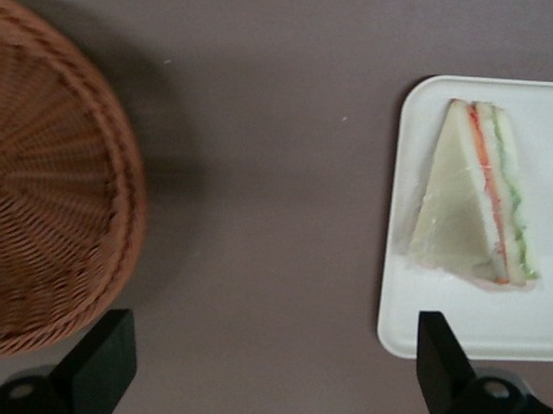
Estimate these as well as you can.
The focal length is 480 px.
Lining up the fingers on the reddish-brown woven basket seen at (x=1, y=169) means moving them 24cm left and 1cm up.
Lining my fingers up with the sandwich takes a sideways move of 13cm right.
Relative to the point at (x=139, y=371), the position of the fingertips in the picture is higher.
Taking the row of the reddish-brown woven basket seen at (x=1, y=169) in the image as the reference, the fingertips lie below it.
